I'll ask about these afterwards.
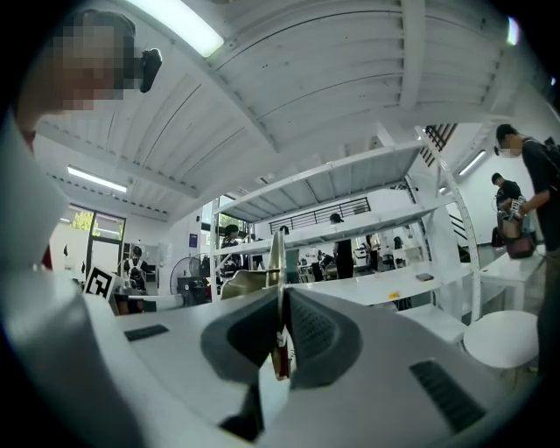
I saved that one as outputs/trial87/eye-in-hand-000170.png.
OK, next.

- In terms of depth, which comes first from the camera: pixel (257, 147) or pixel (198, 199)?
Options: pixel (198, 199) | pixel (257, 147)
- pixel (257, 147)
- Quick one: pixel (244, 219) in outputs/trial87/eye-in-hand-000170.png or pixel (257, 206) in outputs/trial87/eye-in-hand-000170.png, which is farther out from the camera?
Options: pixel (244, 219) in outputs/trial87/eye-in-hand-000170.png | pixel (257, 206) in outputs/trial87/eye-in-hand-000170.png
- pixel (244, 219) in outputs/trial87/eye-in-hand-000170.png
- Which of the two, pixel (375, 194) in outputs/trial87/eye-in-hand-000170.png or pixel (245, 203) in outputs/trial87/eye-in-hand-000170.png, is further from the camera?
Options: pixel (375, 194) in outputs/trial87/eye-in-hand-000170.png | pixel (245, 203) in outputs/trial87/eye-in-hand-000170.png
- pixel (375, 194) in outputs/trial87/eye-in-hand-000170.png
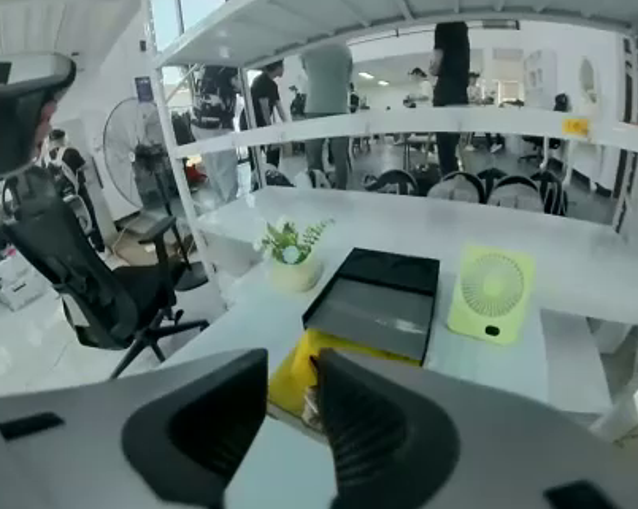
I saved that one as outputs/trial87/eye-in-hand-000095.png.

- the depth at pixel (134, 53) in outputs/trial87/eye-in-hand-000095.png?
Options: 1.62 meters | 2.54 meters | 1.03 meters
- 2.54 meters
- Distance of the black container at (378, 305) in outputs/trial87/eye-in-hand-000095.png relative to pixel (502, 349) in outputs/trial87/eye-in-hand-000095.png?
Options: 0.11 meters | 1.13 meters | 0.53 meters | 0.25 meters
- 0.25 meters
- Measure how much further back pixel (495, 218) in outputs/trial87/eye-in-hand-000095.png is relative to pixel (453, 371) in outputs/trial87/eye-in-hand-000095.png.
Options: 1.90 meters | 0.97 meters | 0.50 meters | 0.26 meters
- 0.50 meters
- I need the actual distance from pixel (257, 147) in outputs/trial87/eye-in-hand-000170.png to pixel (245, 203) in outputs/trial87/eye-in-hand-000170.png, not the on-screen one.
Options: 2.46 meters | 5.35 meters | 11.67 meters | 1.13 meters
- 1.13 meters
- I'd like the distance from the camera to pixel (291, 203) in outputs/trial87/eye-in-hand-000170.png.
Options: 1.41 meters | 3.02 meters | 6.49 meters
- 1.41 meters
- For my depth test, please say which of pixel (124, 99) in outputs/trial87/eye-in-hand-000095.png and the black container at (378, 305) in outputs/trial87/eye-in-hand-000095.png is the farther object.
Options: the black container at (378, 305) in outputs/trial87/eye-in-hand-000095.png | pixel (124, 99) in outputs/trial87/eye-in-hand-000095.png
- pixel (124, 99) in outputs/trial87/eye-in-hand-000095.png
